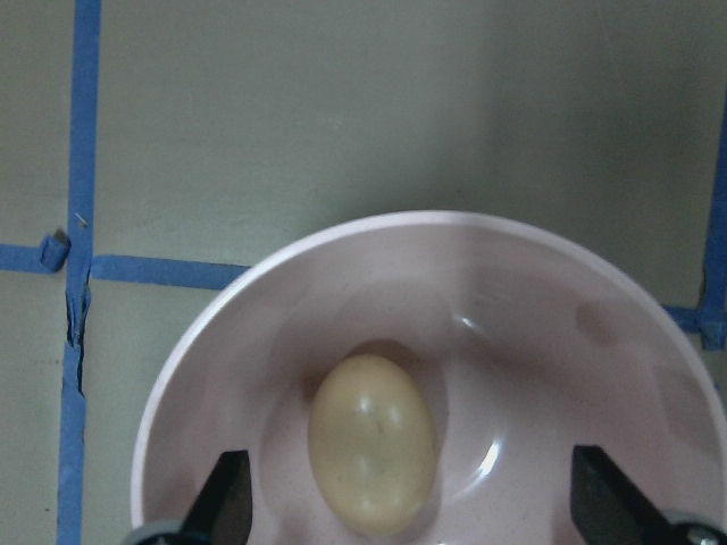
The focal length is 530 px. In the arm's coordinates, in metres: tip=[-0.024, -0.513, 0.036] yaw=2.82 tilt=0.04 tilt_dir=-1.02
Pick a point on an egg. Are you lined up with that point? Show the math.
Egg: pixel (372, 439)
Where the gripper would land: (407, 462)
Error right in the picture ≈ -0.011 m
Error up in the picture ≈ 0.007 m
Picture right, in the arm's axes = (cos(yaw), sin(yaw)) = (cos(2.82), sin(2.82)) = (-0.949, 0.316)
Picture up, in the arm's axes = (-sin(yaw), cos(yaw)) = (-0.316, -0.949)
Move = error right × picture right + error up × picture up = -0.011 × (-0.949, 0.316) + 0.007 × (-0.316, -0.949) = (0.008, -0.010) m
New position = tip + move = (-0.024, -0.513) + (0.008, -0.010) = (-0.016, -0.523) m
Length of the move = √(0.008² + (-0.010)²) = 0.013 m
Lined up (within 0.02 m)? 0.013 < 0.02, so yes
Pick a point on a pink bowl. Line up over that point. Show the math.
Pink bowl: pixel (536, 351)
Where the gripper would land: (407, 462)
Error right in the picture ≈ 0.044 m
Error up in the picture ≈ 0.030 m
Picture right, in the arm's axes = (cos(yaw), sin(yaw)) = (cos(2.82), sin(2.82)) = (-0.949, 0.316)
Picture up, in the arm's axes = (-sin(yaw), cos(yaw)) = (-0.316, -0.949)
Move = error right × picture right + error up × picture up = 0.044 × (-0.949, 0.316) + 0.030 × (-0.316, -0.949) = (-0.051, -0.015) m
New position = tip + move = (-0.024, -0.513) + (-0.051, -0.015) = (-0.075, -0.528) m
Length of the move = √((-0.051)² + (-0.015)²) = 0.053 m
Lined up already (within 0.02 m)? 0.053 ≥ 0.02, so no
